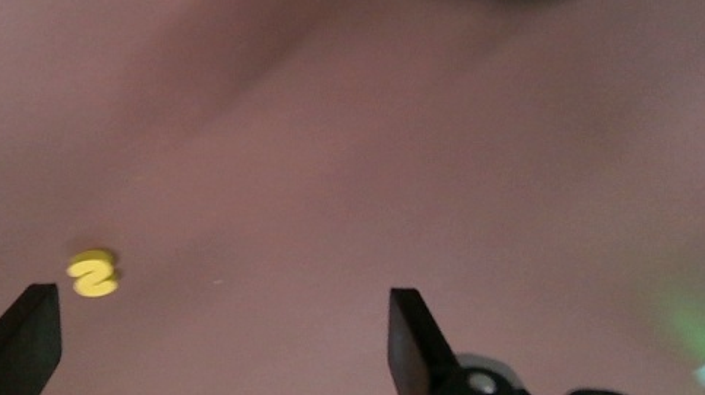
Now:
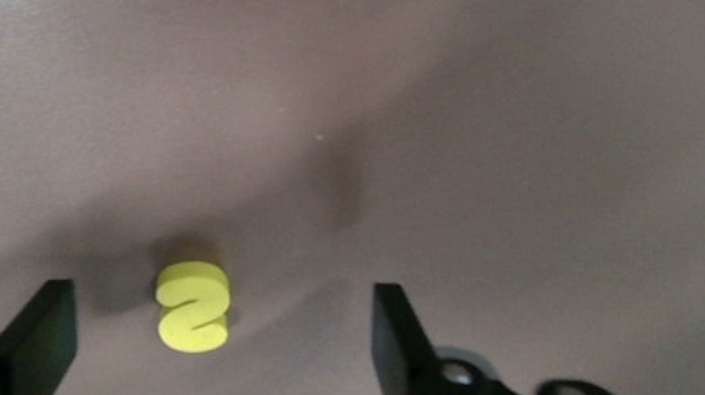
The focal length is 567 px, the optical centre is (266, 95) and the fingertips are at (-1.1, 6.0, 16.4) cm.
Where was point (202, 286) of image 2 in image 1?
[96, 263]
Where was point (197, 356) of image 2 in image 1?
[95, 299]
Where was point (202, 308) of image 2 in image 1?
[97, 274]
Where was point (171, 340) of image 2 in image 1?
[83, 292]
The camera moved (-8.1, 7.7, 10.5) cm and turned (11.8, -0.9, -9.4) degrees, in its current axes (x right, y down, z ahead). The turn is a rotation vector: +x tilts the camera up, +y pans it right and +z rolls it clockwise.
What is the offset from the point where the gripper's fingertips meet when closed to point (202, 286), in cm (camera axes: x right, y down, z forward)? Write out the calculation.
In image 1: (96, 263)
Lens distortion: small
Without the rotation = (96, 263) rotated by (-11.8, 0.9, 9.4) degrees = (55, 365)
Disparity in x = 55 - 202 = -147 px
Pixels from centre = 55 - 266 = -211 px
Depth = (focal length × move right - pixels from centre × move ahead) / disparity = (567 × (-8.1) - (-211) × 10.5) / (-147) = (-4592.7 - (-2215.5)) / (-147) = -2377.2 / (-147) = 16.2 cm
Right of the camera = (x - centre x) × depth / focal length = (202 - 266) × 16.2 / 567 = -1.8 cm
Down from the camera = (y - centre y) × depth / focal length = (286 - 95) × 16.2 / 567 = 5.5 cm
Offset = (right, down, depth) - fingertips = (-1.8, 5.5, 16.2) - (-1.1, 6.0, 16.4) = (-0.7, -0.5, -0.2) cm
Is that point where the fingertips would close? yes
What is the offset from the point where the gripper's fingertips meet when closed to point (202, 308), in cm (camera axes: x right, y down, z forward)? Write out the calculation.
In image 1: (97, 274)
Lens distortion: small
Without the rotation = (97, 274) rotated by (-11.8, 0.9, 9.4) degrees = (53, 378)
Disparity in x = 53 - 202 = -149 px
Pixels from centre = 53 - 266 = -213 px
Depth = (focal length × move right - pixels from centre × move ahead) / disparity = (567 × (-8.1) - (-213) × 10.5) / (-149) = (-4592.7 - (-2236.5)) / (-149) = -2356.2 / (-149) = 15.8 cm
Right of the camera = (x - centre x) × depth / focal length = (202 - 266) × 15.8 / 567 = -1.8 cm
Down from the camera = (y - centre y) × depth / focal length = (308 - 95) × 15.8 / 567 = 5.9 cm
Offset = (right, down, depth) - fingertips = (-1.8, 5.9, 15.8) - (-1.1, 6.0, 16.4) = (-0.7, -0.1, -0.6) cm
Is that point where the fingertips would close? yes
